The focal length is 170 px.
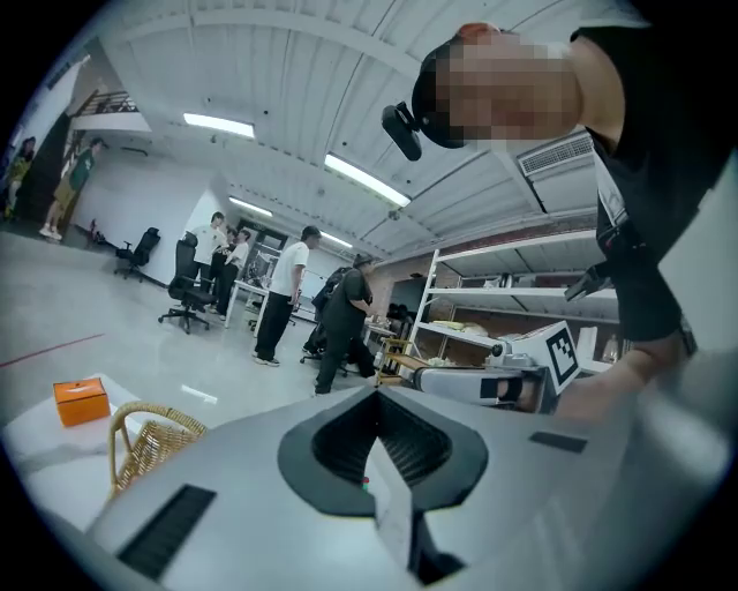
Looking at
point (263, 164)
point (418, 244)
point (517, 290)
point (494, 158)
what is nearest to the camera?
point (517, 290)

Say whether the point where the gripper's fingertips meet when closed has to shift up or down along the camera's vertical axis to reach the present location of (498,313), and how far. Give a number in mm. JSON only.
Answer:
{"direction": "down", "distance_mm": 116}

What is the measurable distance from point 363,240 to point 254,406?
176.25 inches

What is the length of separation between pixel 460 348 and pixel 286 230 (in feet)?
17.289

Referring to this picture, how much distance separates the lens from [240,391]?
1.119 metres

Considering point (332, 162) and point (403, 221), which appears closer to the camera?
point (332, 162)

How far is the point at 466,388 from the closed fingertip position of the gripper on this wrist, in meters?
0.088

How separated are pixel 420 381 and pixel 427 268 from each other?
337.2 cm

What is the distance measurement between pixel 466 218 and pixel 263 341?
3394 millimetres

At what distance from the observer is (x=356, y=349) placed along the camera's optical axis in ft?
7.957

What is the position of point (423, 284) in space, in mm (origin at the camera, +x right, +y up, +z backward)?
(819, 217, -2619)

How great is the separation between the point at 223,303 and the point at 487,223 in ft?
15.717

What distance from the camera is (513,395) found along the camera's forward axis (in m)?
0.134

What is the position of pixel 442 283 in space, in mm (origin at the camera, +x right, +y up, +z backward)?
(1163, 247, -2708)

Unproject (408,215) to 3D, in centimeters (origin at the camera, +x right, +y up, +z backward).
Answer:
(70.4, 154.7, -300.6)

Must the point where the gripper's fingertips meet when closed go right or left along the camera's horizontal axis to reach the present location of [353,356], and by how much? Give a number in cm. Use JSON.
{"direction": "left", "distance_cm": 27.2}

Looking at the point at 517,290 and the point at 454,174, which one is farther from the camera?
the point at 454,174

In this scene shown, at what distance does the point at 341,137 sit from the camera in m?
1.707

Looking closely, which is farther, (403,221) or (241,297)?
(241,297)

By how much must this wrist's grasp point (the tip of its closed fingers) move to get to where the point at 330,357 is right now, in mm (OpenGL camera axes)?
(-404, -522, -1519)

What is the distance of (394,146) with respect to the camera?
5.442ft

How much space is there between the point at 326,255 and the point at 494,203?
13.663ft

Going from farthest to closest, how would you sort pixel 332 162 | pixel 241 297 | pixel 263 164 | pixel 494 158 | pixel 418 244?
pixel 241 297 → pixel 418 244 → pixel 263 164 → pixel 332 162 → pixel 494 158

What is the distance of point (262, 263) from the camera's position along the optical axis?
9.502ft

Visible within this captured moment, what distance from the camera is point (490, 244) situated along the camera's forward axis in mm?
2100

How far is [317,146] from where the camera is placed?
6.255 feet

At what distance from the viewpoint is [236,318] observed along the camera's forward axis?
292.7 cm
